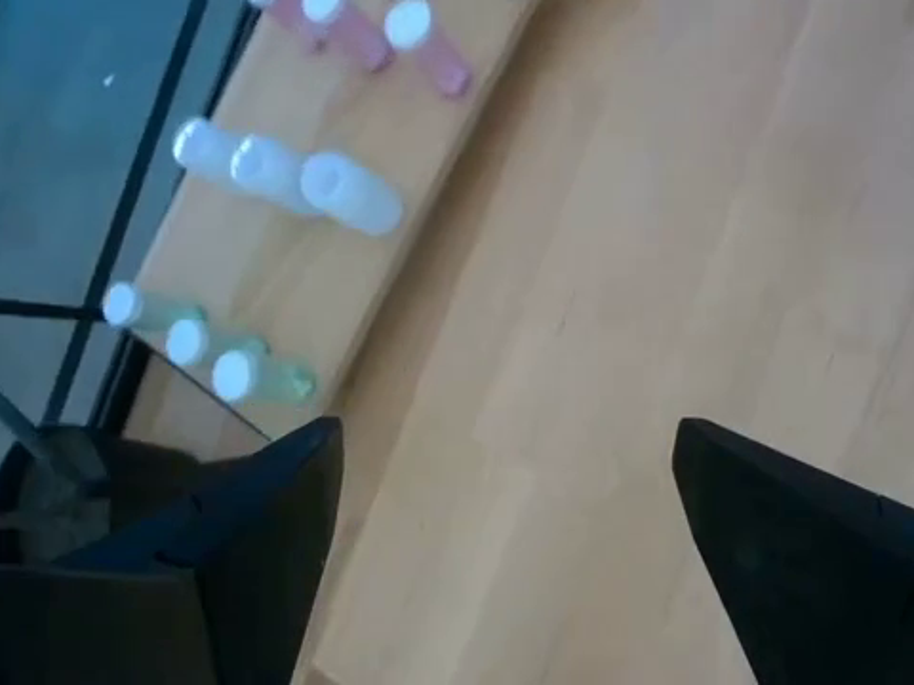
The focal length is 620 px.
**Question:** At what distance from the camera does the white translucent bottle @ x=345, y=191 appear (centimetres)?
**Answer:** 32.6

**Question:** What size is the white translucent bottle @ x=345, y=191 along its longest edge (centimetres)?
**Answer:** 6.7

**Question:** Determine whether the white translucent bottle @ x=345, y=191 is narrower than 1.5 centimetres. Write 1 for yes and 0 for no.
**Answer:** 0

